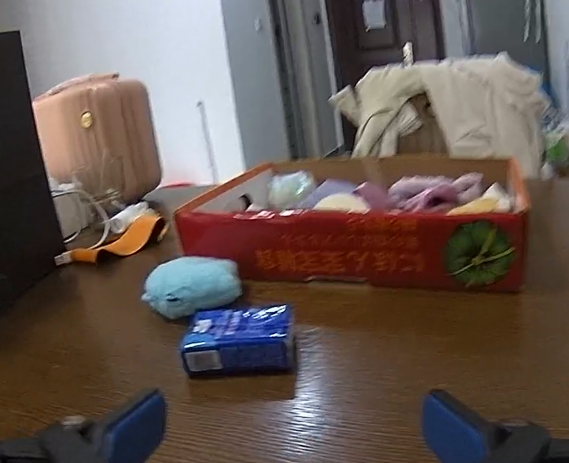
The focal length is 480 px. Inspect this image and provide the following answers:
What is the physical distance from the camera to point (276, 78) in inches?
142.05

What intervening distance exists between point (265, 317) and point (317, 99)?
4.325 metres

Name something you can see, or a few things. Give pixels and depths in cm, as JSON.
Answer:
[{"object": "plush toy", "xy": [192, 286], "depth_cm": 38.9}, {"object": "red box", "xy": [359, 248], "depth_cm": 39.4}, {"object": "tissue pack", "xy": [238, 341], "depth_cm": 30.2}]

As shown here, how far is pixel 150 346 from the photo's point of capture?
36.3 centimetres

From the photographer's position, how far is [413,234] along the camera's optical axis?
0.370 m

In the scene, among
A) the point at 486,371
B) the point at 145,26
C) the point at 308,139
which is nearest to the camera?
the point at 486,371

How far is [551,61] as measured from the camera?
2.483 meters

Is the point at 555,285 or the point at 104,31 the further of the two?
the point at 104,31

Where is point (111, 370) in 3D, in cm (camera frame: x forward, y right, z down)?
(33.4, -13.2, 10.2)

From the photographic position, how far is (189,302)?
38.6cm

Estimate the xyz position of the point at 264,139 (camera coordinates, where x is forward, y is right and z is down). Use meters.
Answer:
(3.396, -0.144, -0.661)

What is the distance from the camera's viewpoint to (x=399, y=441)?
22.9 centimetres

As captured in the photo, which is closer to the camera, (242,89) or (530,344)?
(530,344)

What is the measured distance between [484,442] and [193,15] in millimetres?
3152

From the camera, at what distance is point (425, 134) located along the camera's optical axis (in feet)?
3.981

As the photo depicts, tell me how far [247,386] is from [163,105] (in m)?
3.093

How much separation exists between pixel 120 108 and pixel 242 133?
233.0 cm

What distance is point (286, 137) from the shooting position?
3.777 m
